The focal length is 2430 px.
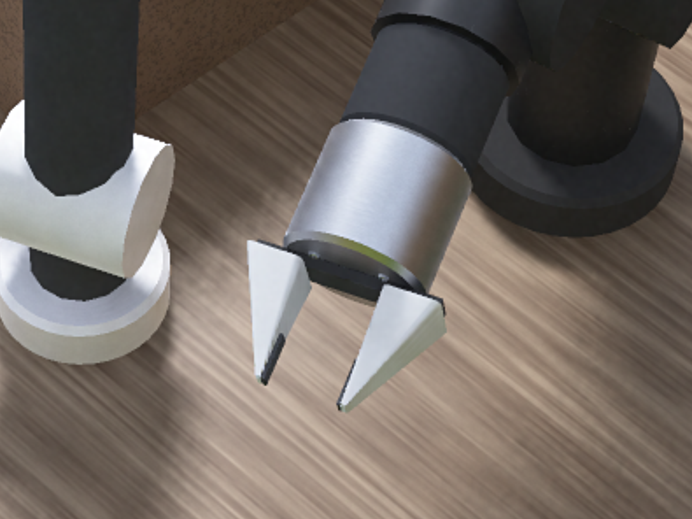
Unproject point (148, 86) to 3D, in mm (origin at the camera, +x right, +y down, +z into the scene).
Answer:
(-114, -99, 1393)

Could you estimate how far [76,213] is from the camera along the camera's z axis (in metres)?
1.22

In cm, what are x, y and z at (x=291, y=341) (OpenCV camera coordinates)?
(-3.0, 4.4, 132.4)

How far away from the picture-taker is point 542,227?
1.37 meters

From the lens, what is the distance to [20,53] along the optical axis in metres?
1.34

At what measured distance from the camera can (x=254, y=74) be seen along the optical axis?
1.43 meters

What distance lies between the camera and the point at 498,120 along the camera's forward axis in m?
1.38

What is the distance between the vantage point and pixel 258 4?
1.42 metres

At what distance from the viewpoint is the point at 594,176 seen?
135.8cm

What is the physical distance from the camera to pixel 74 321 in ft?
4.20

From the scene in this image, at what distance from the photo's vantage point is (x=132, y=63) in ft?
3.85

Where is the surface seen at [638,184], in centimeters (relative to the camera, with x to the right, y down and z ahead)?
(16.2, -4.1, 135.7)
